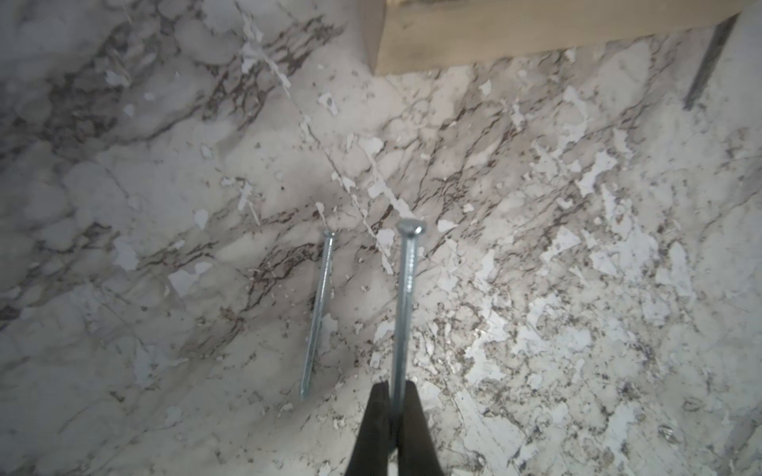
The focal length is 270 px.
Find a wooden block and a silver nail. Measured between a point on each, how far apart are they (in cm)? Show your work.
Wooden block: at (419, 35), depth ≈ 9.7 cm
Silver nail: at (329, 233), depth ≈ 11.5 cm
Difference across the image ≈ 7.6 cm
Depth difference = 11.5 - 9.7 = 1.8 cm
Total distance = sqrt(difference across the image^2 + depth difference^2) = sqrt(7.6^2 + 1.8^2) = 7.8 cm
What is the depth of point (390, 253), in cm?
12.4
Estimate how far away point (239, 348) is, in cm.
11.4
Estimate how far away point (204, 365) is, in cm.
11.2
